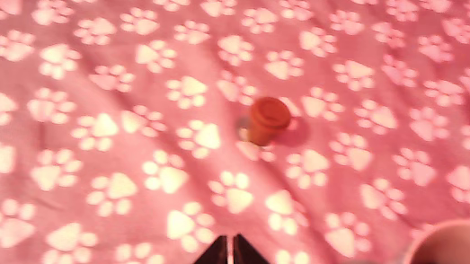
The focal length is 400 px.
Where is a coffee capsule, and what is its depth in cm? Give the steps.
Position in the image: (269, 118)
Edges: (248, 137), (282, 102)
Span in pixels = sqrt((282 - 248)^2 + (137 - 102)^2) = 49 px
Physical span: about 3.5 cm
Distance = focal length * physical span / span in pixels = 400 * 3.5 / 49 = 28.6 cm
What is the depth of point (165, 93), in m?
0.324
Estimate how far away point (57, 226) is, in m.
0.264
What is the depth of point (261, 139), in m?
0.298
